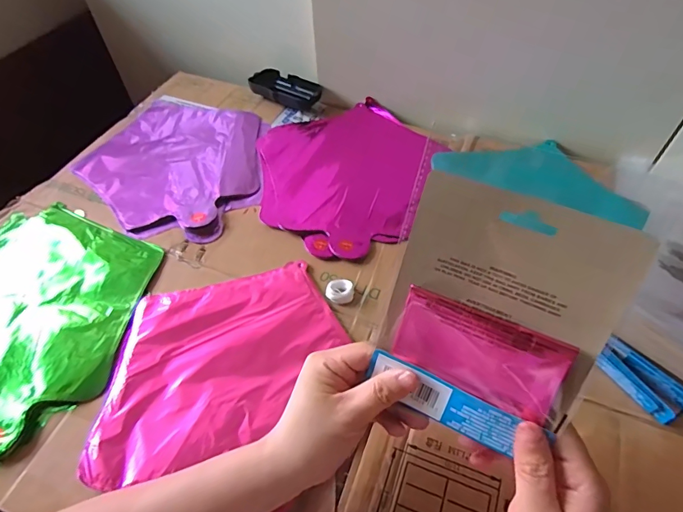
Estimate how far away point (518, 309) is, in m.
0.241
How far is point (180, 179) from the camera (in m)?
0.556
